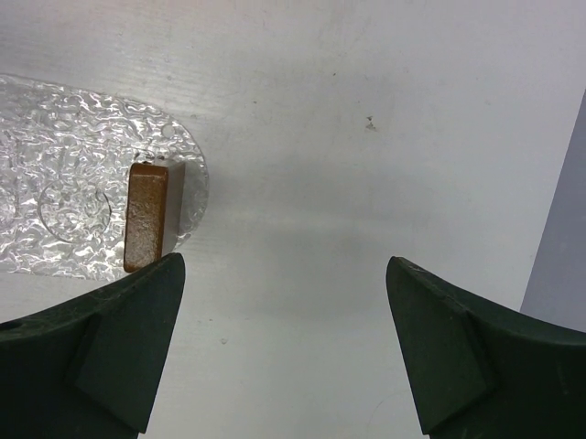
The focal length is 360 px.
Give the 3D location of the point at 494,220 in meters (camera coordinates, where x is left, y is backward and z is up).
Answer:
(-0.178, -0.313, -0.002)

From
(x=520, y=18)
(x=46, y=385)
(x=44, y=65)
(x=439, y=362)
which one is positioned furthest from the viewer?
(x=520, y=18)

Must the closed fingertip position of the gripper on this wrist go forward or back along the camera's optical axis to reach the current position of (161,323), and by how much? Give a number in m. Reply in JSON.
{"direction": "back", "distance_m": 0.027}

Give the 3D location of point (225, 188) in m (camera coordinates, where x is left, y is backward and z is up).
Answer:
(0.049, -0.269, 0.022)

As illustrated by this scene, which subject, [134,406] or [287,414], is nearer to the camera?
[134,406]

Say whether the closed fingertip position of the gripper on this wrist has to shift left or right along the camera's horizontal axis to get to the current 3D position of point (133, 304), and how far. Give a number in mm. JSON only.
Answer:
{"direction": "left", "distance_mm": 41}

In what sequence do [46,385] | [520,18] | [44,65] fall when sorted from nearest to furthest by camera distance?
[46,385] < [44,65] < [520,18]

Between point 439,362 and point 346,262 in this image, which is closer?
point 439,362

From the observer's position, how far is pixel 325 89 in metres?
0.266

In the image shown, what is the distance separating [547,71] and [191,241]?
1.042ft

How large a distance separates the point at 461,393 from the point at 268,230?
0.681 feet

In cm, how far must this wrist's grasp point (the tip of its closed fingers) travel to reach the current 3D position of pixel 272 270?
14.2

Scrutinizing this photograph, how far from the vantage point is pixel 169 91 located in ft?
0.817

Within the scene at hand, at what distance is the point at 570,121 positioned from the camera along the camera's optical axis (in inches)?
12.01

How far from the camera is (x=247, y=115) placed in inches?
10.28

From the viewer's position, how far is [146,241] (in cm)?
18.8

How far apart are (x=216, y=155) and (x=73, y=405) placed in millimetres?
208

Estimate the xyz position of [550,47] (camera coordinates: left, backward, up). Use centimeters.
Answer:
(-21.0, -28.8, 13.9)

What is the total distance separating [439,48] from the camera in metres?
0.274

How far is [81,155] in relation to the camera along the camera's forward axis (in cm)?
24.8

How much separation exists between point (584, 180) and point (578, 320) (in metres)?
0.136

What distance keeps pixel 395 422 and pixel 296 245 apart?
0.666 feet

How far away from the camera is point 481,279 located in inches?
12.68

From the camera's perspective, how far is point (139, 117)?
0.249 metres

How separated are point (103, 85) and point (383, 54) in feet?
0.656

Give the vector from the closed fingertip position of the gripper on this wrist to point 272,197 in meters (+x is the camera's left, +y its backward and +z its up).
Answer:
(0.012, -0.127, 0.035)
